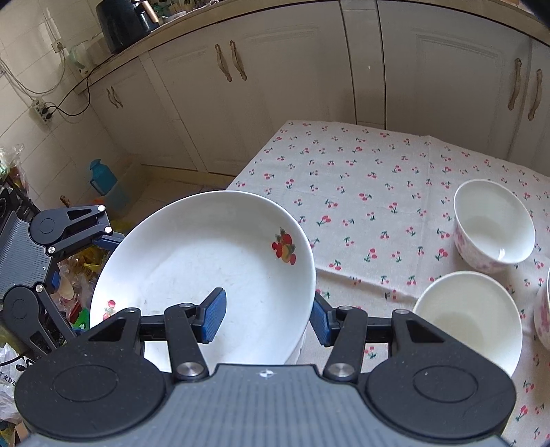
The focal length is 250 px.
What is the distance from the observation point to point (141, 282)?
185 mm

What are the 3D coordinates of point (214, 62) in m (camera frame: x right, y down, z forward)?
(-0.171, -0.575, 0.693)

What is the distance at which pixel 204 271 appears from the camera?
189 mm

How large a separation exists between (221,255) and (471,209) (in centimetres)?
28.5

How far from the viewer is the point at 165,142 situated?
3.997 feet

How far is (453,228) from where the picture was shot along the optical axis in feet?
0.743

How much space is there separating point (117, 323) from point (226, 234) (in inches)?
4.89

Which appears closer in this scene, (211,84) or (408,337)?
(408,337)

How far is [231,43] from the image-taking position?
1.986 ft

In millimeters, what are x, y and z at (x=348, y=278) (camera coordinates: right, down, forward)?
(86, 44, 255)

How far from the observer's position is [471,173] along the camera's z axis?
288 millimetres

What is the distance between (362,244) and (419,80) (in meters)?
0.499

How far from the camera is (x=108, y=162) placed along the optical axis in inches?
57.55

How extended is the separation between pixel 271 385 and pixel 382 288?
21.7cm

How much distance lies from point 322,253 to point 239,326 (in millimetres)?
159

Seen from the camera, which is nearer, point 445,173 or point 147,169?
point 445,173

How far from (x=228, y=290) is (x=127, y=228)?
1.111 m

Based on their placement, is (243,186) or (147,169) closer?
(243,186)

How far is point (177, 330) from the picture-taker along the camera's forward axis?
0.255ft

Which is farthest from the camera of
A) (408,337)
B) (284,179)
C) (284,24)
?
(284,24)

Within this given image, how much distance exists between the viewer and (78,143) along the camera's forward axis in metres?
1.249

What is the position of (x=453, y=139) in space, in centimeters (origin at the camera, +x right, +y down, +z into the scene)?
(50.2, -26.0, 51.6)

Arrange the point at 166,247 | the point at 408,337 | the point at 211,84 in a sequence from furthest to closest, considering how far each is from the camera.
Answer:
the point at 211,84, the point at 166,247, the point at 408,337
